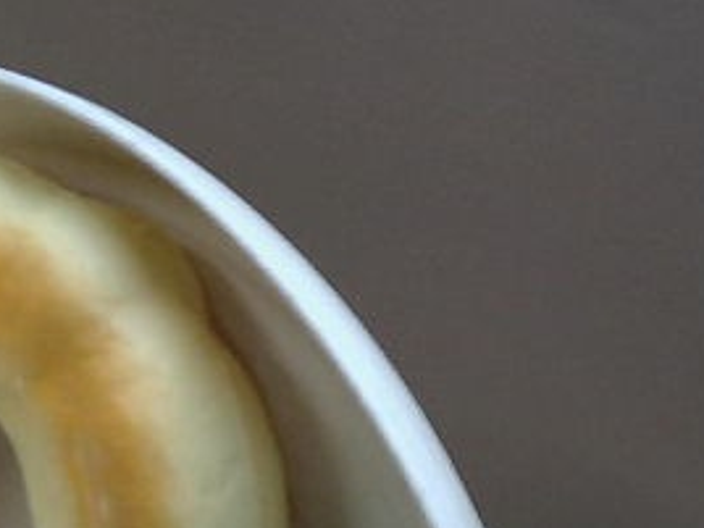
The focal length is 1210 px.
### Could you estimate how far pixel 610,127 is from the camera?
28.0 cm

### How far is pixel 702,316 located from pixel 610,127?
4.9 cm

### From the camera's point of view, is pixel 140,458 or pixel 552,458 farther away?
pixel 552,458

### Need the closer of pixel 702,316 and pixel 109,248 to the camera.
pixel 109,248

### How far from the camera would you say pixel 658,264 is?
27.7 cm

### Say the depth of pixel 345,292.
31.2 cm

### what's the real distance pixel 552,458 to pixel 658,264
5.4 cm

